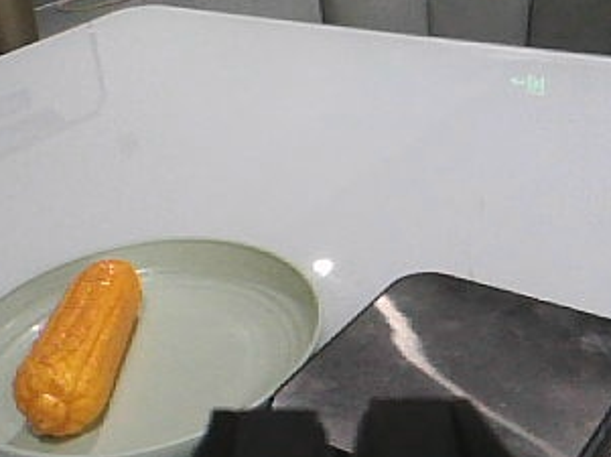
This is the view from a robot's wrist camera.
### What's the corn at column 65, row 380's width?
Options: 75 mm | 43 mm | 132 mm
43 mm

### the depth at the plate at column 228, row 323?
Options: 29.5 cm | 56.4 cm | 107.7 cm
56.4 cm

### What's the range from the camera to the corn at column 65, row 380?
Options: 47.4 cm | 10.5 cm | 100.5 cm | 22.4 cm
47.4 cm

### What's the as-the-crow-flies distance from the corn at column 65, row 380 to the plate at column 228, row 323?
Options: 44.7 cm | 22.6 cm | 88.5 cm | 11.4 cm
11.4 cm

